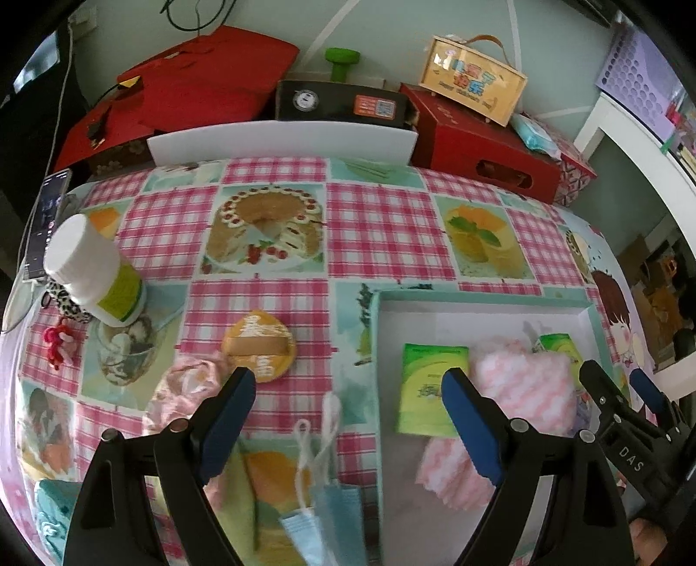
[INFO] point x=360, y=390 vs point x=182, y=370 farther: Point x=360, y=390
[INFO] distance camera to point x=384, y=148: 329 mm
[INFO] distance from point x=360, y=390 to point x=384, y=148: 316 mm
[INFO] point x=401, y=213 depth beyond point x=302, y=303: 59 mm
